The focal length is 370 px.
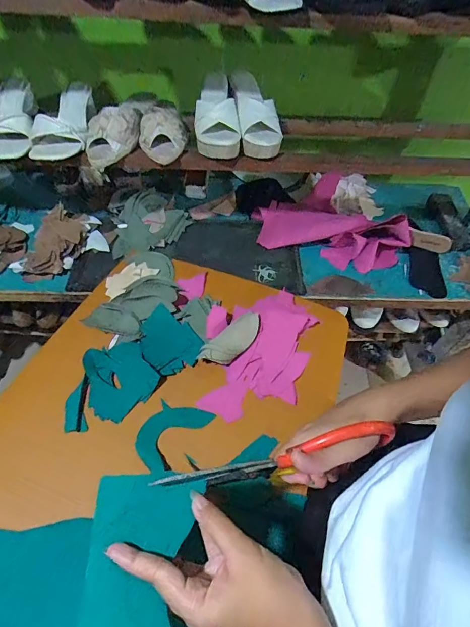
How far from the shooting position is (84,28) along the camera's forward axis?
0.896 meters

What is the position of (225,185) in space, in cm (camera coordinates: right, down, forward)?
(-2.8, -38.4, 109.9)

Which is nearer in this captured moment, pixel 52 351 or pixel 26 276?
pixel 52 351

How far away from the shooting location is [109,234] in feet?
3.098

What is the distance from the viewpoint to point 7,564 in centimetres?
45.5

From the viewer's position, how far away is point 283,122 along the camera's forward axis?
33.61 inches

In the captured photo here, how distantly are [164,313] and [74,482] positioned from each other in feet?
0.942

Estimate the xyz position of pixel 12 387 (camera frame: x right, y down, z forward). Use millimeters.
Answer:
(-356, 119, 585)

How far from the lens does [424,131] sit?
939mm

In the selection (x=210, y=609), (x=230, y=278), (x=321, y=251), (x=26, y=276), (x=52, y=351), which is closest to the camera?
(x=210, y=609)

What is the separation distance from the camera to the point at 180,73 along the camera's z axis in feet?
3.132

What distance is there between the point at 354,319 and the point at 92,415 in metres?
0.776

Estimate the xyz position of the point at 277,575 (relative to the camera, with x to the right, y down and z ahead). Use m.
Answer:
(0.029, 0.180, 0.251)

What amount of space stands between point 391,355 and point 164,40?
133.3cm

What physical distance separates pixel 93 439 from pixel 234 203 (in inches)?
32.02

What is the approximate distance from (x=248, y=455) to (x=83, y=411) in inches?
10.20

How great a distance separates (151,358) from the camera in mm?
608

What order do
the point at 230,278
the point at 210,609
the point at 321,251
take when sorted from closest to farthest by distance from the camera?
the point at 210,609
the point at 230,278
the point at 321,251

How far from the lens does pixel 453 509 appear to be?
190 mm

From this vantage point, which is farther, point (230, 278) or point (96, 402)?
point (230, 278)

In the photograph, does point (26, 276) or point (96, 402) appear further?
point (26, 276)

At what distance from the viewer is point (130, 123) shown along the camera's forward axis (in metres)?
0.719

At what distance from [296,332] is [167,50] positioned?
771 mm
